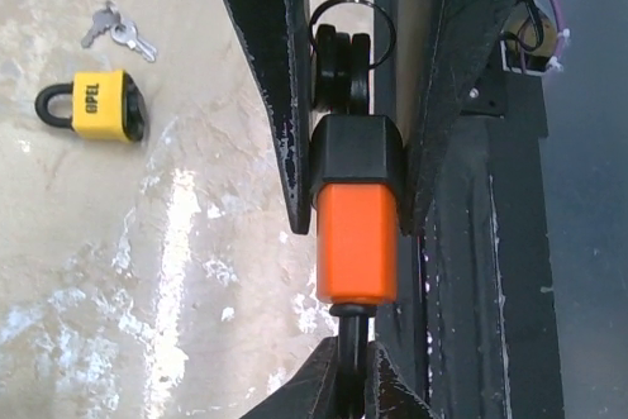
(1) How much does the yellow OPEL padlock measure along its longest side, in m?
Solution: 0.073 metres.
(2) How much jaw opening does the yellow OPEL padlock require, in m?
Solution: 0.046 metres.
